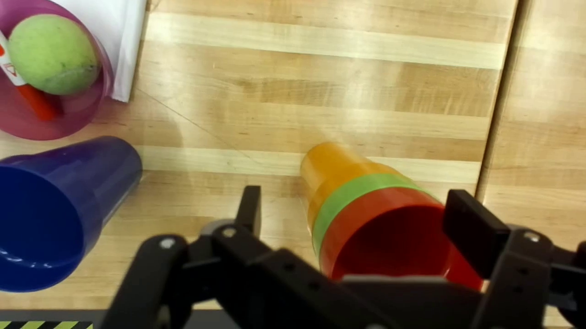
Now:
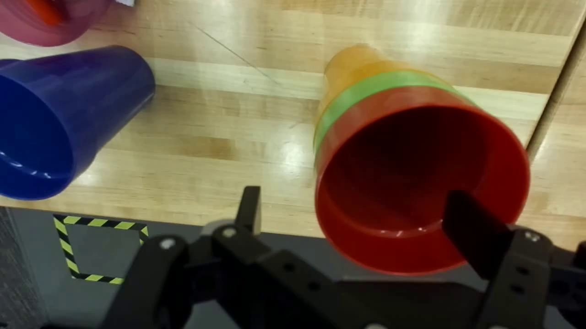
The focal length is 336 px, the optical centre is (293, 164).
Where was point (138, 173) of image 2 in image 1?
[117, 258]
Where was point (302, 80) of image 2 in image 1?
[280, 159]
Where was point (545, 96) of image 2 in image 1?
[478, 163]
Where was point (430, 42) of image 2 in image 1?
[384, 124]
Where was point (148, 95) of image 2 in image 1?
[136, 180]
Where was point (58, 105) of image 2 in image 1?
[73, 194]
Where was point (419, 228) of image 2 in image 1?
hidden
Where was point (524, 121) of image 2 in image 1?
[467, 184]
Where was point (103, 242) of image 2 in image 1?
out of view
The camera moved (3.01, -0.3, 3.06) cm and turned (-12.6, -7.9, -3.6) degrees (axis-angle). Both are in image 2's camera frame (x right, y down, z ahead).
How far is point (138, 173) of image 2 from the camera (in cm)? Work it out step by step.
Same point in image 1: (117, 258)
Lens distortion: small
With the camera's turn undone = (117, 258) rotated by (12.6, 7.9, 3.6) degrees = (174, 170)
Parallax in x = 174 - 138 = 36 px
Pixels from centre = 174 - 293 = -119 px
Depth = (focal length * move right - pixels from centre * move ahead) / parallax = (336 * 3.01 - (-119) * 3.06) / 36 = (1011.36 - (-364.14)) / 36 = 1375.5 / 36 = 38.2 cm
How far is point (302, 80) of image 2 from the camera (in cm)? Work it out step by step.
Same point in image 1: (280, 159)
Lens distortion: small
With the camera's turn undone = (280, 159) rotated by (12.6, 7.9, 3.6) degrees = (330, 84)
Parallax in x = 330 - 302 = 28 px
Pixels from centre = 330 - 293 = 37 px
Depth = (focal length * move right - pixels from centre * move ahead) / parallax = (336 * 3.01 - 37 * 3.06) / 28 = (1011.36 - 113.22) / 28 = 898.14 / 28 = 32.1 cm
